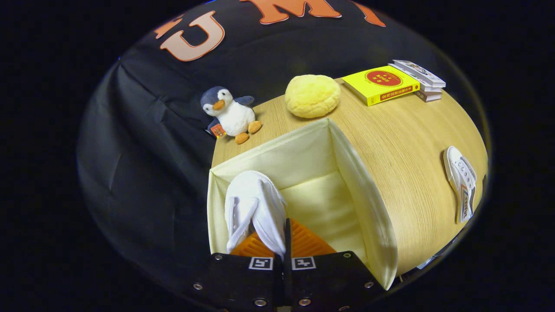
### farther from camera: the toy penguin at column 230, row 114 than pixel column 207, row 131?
Nope

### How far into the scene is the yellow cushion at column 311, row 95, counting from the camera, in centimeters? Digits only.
30.7

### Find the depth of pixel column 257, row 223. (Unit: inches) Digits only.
4.2

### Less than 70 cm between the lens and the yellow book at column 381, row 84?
Yep

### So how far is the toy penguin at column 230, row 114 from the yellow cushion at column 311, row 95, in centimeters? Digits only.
24.1

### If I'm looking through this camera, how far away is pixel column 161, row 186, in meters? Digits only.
0.505

